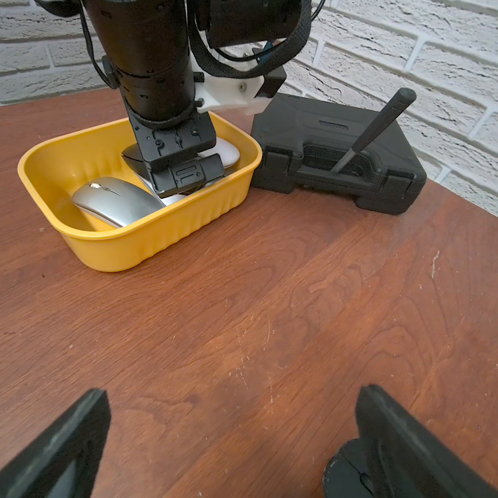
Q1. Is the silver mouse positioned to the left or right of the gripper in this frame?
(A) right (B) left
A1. B

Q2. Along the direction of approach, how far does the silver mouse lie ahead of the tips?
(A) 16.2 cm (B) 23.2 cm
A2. B

